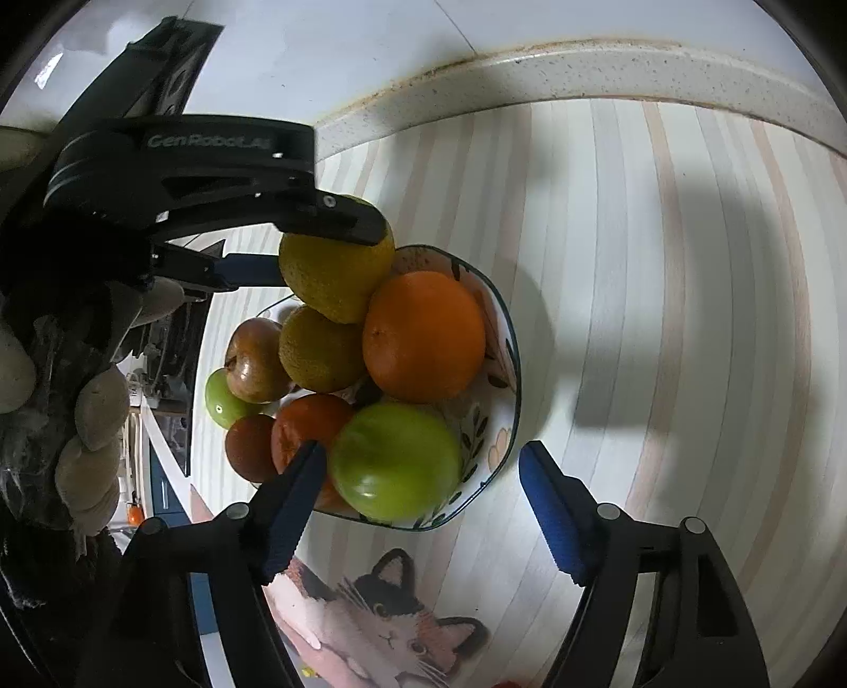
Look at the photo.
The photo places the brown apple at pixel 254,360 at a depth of 8.0 inches.
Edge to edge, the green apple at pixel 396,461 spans 2.3 inches.
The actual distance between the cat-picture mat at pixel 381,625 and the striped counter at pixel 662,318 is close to 10.6 inches.
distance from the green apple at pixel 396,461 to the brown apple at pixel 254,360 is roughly 5.3 inches
